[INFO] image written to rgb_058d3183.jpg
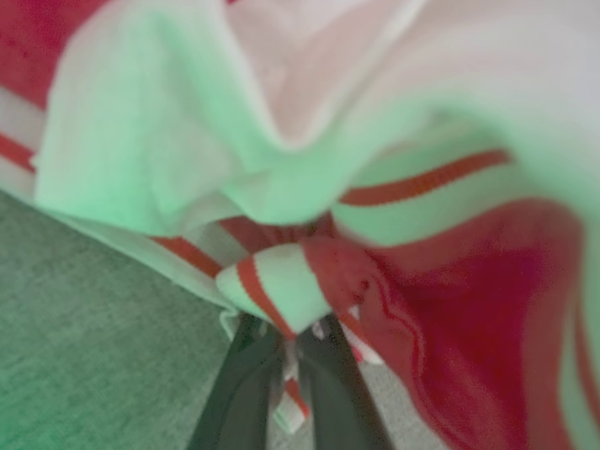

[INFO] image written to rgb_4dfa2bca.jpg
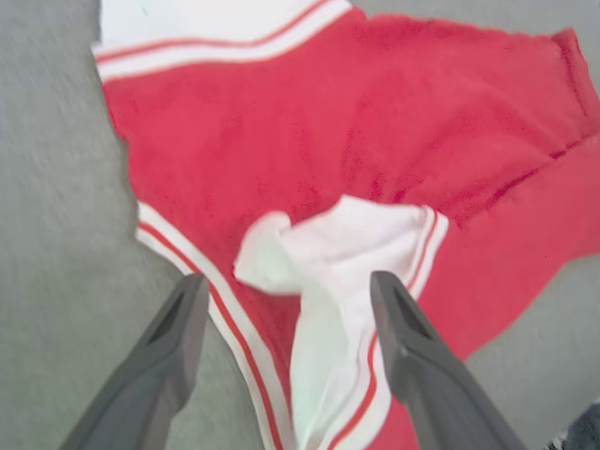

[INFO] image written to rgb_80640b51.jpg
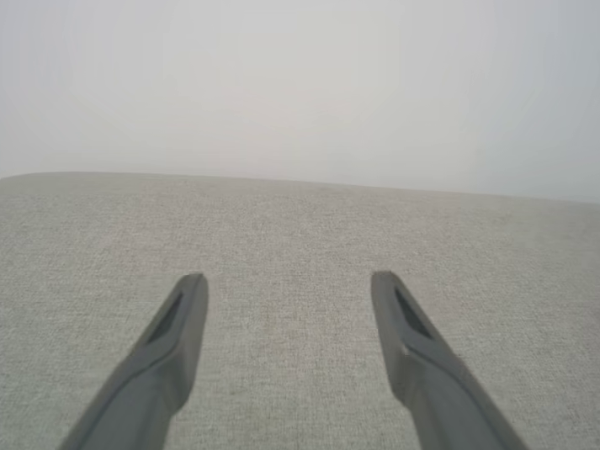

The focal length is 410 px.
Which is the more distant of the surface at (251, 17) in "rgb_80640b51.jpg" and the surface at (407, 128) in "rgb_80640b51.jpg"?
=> The surface at (407, 128) in "rgb_80640b51.jpg".
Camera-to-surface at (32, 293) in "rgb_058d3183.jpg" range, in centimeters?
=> About 7.9 cm.
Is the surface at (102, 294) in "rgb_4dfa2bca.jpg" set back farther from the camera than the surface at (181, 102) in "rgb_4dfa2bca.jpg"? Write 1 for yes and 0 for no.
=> 0
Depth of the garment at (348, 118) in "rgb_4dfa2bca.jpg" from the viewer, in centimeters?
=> About 25.7 cm.
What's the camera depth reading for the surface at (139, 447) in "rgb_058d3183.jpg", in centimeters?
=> About 9.3 cm.
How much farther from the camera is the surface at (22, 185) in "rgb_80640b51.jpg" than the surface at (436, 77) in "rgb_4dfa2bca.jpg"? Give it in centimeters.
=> 13.6 cm.
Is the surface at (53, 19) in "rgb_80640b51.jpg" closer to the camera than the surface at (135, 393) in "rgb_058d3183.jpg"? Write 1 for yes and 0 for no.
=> 0
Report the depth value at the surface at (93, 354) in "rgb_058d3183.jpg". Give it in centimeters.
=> About 8.6 cm.
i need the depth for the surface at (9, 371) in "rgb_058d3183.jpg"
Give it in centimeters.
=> About 7.9 cm.
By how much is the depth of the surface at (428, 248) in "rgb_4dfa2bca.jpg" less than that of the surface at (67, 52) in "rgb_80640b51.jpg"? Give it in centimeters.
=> 34.2 cm.
